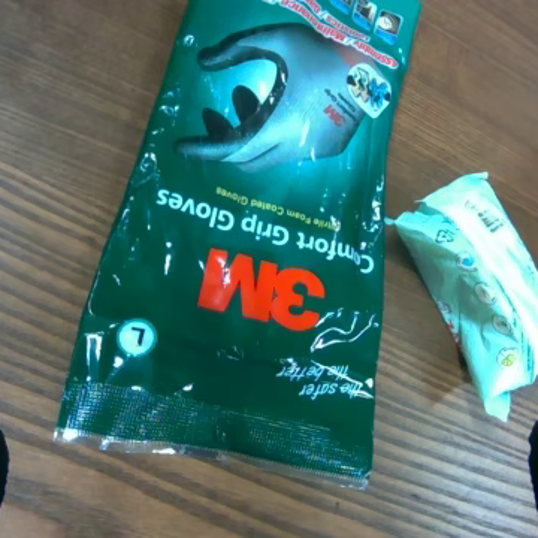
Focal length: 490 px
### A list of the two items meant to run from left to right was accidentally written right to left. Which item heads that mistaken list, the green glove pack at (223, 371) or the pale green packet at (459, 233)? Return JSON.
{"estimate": "the pale green packet"}

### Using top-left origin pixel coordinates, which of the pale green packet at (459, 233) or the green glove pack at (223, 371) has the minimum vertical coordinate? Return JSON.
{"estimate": "the pale green packet"}

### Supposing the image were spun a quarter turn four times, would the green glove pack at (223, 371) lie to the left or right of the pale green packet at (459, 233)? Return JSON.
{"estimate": "left"}

